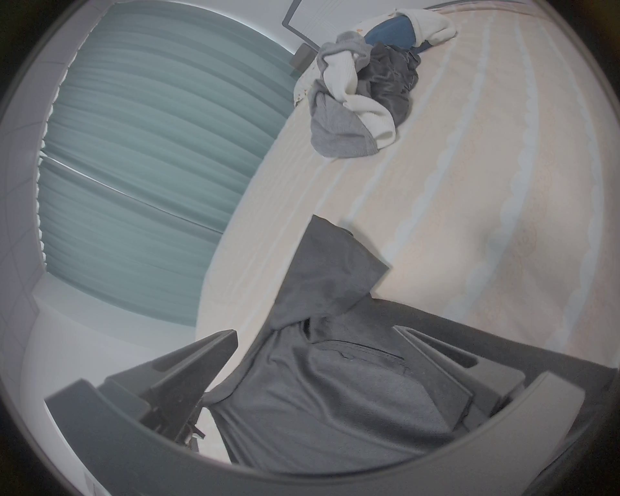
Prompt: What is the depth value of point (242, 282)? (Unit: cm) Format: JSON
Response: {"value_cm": 44.2}

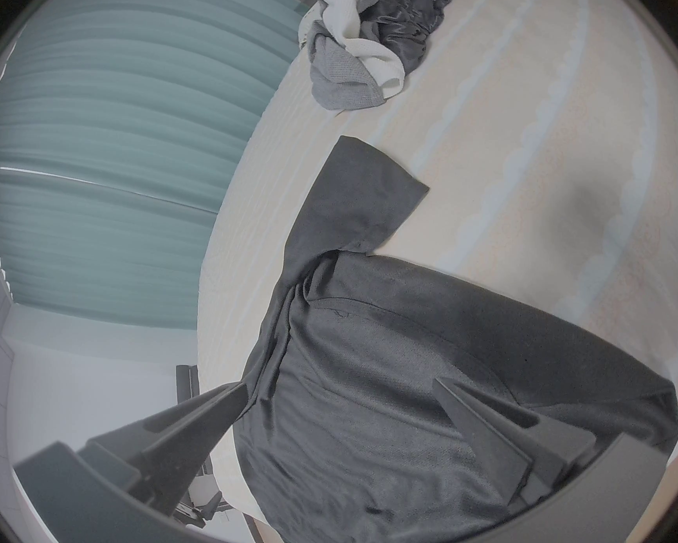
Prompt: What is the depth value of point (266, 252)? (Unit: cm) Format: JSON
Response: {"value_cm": 36.0}

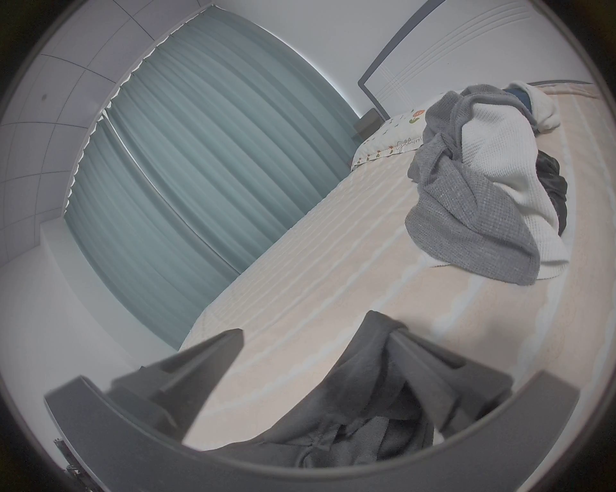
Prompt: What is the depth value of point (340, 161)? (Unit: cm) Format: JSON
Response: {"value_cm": 128.8}

